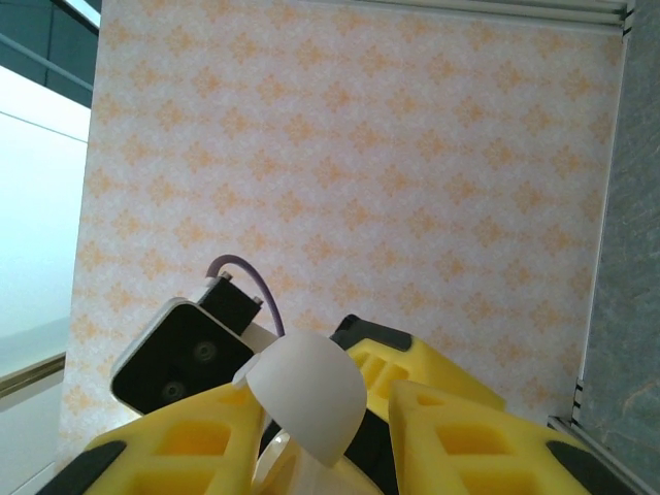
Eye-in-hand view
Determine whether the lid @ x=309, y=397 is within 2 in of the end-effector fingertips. Yes
